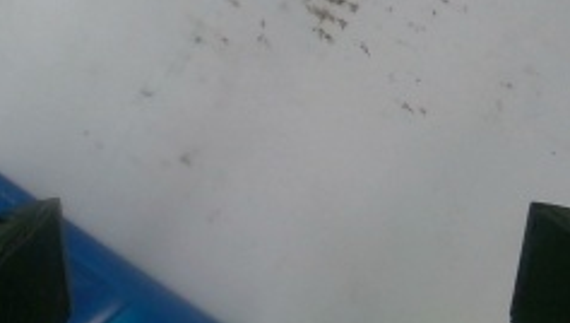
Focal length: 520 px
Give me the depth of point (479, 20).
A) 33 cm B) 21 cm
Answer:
A
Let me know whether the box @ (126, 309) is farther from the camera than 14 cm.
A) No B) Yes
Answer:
B
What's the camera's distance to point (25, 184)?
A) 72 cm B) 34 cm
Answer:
B
